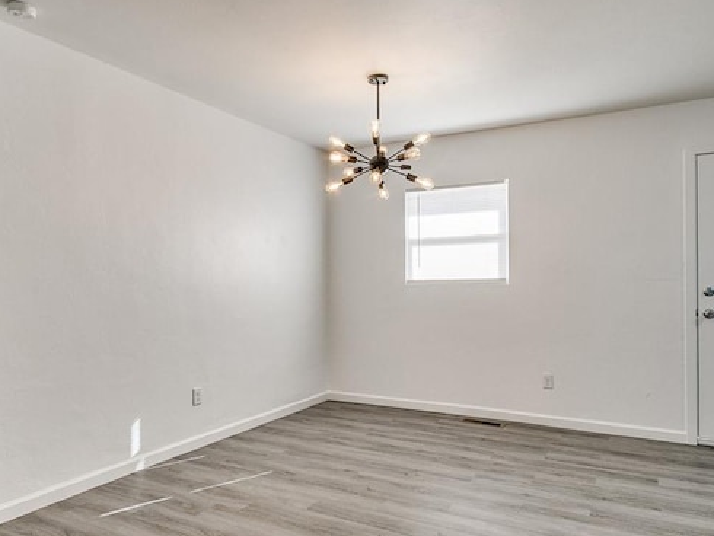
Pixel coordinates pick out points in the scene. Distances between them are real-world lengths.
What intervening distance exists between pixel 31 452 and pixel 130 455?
642 mm

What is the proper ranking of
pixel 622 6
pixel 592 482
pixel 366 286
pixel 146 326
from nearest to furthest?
pixel 622 6 → pixel 592 482 → pixel 146 326 → pixel 366 286

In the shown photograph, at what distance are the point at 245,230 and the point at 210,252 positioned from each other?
1.42 ft

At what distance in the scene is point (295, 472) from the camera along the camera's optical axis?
129 inches

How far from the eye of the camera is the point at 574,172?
4.10 meters

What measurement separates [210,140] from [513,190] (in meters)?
2.55

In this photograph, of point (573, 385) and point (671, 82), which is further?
point (573, 385)

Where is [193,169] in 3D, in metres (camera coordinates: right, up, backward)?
(-1.21, 0.73, -3.84)

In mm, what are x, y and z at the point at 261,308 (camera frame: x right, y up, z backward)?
(-828, -355, -4457)

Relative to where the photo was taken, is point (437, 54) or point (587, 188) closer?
point (437, 54)

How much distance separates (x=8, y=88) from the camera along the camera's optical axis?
2785 mm

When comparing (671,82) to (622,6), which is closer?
(622,6)

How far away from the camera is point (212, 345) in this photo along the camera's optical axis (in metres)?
3.96

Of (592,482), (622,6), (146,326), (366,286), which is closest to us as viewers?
(622,6)

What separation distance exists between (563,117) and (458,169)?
996 millimetres

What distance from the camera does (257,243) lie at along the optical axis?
4437 mm

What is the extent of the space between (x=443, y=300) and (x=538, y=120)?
1.78 metres

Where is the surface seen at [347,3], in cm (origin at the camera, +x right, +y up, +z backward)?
(-4, 127, -245)

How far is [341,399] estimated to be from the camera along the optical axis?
17.1 ft

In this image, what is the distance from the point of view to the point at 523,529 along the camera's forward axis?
241cm

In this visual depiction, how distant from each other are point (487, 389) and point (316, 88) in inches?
114

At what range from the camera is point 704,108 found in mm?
3633

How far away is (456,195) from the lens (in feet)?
15.5
